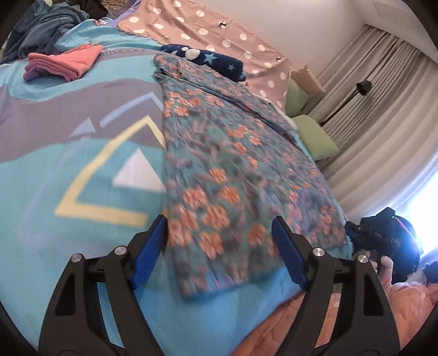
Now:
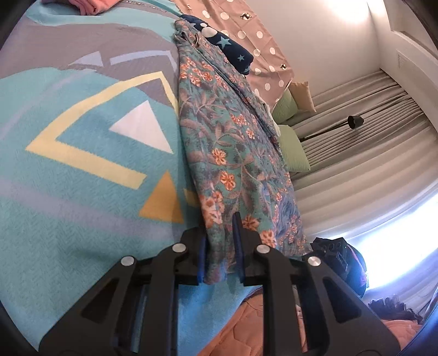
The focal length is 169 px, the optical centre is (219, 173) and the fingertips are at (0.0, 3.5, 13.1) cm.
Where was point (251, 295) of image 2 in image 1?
[293, 297]
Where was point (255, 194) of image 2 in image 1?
[258, 202]
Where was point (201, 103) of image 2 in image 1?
[192, 130]
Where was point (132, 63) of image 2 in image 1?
[119, 118]
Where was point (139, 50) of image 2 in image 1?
[124, 103]
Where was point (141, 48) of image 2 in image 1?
[126, 100]
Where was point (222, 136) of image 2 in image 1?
[219, 154]
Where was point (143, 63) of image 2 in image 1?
[129, 115]
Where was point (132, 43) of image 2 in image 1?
[117, 97]
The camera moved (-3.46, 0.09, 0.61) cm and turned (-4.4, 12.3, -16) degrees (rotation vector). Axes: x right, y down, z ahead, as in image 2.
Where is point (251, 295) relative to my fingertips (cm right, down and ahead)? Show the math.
In image 1: (293, 297)
Lens distortion: too large to triangulate
Depth ≈ 22.8 cm
Right of the camera ≈ 5.5 cm
Down from the camera ≈ 20.8 cm
Offset = (right, down, depth) - fingertips = (5.5, 20.8, 22.8) - (0.0, 3.5, 13.1) = (5.5, 17.3, 9.7) cm
Between the fingers? no
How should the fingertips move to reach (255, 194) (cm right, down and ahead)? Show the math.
In image 1: (258, 202)
Lens distortion: small
With the camera's turn undone = (258, 202) rotated by (4.4, -12.3, 16) degrees = (214, 193)
Shift in x = 214 - 255 = -41 px
Pixels from centre = 214 - 219 = -5 px
Depth = (focal length * move right - pixels from centre * move ahead) / shift = (169 * (-3.46) - (-5) * 0.61) / (-41) = (-584.74 - (-3.05)) / (-41) = -581.69 / (-41) = 14.2 cm
Right of the camera = (x - centre x) * depth / focal length = (255 - 219) * 14.2 / 169 = 3.0 cm
Down from the camera = (y - centre y) * depth / focal length = (194 - 173) * 14.2 / 169 = 1.8 cm
Offset = (right, down, depth) - fingertips = (3.0, 1.8, 14.2) - (0.0, 3.5, 13.1) = (3.0, -1.7, 1.1) cm
Between the fingers? no
